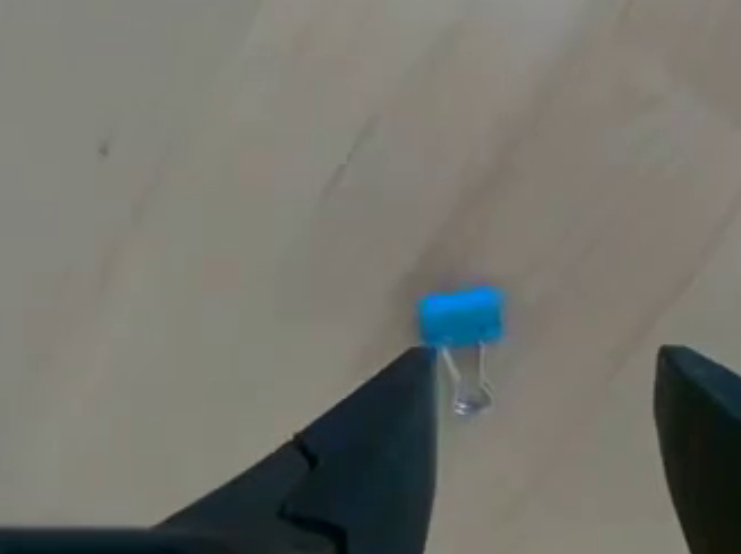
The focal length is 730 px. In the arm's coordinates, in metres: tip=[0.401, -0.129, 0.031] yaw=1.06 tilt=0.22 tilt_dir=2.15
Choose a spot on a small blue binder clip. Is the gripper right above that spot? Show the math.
Small blue binder clip: at (460, 318)
Going straight down, the gripper lands at: (497, 330)
Gap right in the image ≈ -0.007 m
Gap up in the image ≈ 0.003 m
Image right, in the arm's axes = (cos(yaw), sin(yaw)) = (cos(1.06), sin(1.06)) = (0.489, 0.872)
Image up, in the arm's axes = (-sin(yaw), cos(yaw)) = (-0.872, 0.489)
Move = gap right × image right + gap up × image up = -0.007 × (0.489, 0.872) + 0.003 × (-0.872, 0.489) = (-0.006, -0.005) m
Goal = tip + move = (0.401, -0.129) + (-0.006, -0.005) = (0.395, -0.134) m
Distance to move = √((-0.006)² + (-0.005)²) = 0.008 m
Lined up (within 0.02 m)? 0.008 < 0.02, so yes
